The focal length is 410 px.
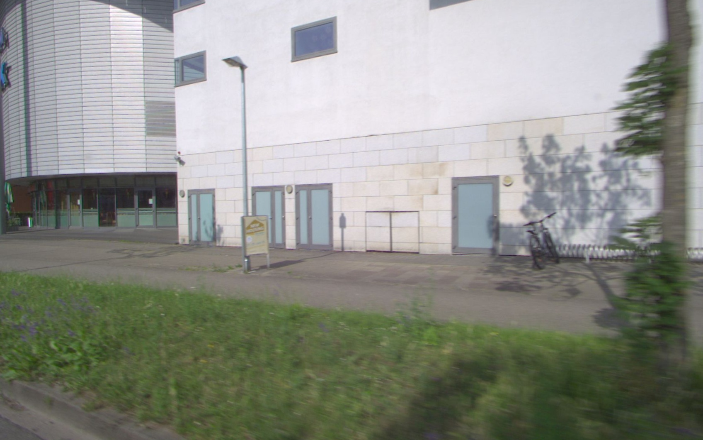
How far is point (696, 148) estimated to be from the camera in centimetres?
263

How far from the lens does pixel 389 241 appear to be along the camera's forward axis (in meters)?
12.7

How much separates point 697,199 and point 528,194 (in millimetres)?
8732

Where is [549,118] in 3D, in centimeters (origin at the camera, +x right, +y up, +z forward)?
(515, 254, 1073)

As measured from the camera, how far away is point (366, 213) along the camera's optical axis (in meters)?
13.0

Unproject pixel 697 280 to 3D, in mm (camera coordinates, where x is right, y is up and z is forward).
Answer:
(2173, -367, 2629)

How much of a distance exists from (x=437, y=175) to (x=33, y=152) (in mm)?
26300

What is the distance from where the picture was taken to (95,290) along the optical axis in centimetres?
584

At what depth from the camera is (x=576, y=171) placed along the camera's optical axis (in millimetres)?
10490

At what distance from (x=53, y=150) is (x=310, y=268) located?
23.3 metres

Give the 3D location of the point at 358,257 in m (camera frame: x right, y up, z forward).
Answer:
(0.21, -1.06, 11.80)

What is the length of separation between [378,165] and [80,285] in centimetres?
852

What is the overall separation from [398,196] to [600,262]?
5.47 metres

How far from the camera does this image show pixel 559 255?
10.1m

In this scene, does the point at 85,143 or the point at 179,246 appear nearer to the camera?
the point at 179,246

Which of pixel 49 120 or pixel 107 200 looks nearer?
pixel 49 120

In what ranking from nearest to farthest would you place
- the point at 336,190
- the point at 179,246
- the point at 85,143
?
the point at 336,190, the point at 179,246, the point at 85,143

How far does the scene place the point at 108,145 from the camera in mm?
23861

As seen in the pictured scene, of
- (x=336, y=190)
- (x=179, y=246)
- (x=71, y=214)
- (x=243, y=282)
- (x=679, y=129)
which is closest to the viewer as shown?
(x=679, y=129)

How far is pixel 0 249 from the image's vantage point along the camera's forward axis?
52.4ft

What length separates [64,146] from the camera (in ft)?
79.5

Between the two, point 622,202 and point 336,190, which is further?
point 336,190

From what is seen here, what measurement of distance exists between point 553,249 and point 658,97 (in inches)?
305
